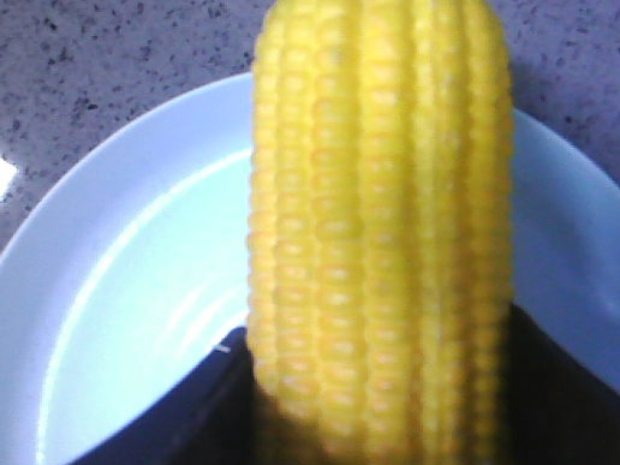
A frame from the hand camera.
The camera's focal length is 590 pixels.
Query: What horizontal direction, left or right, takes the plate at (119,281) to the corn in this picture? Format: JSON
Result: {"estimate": "right"}
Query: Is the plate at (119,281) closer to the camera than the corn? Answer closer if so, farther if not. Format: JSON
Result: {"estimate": "farther"}
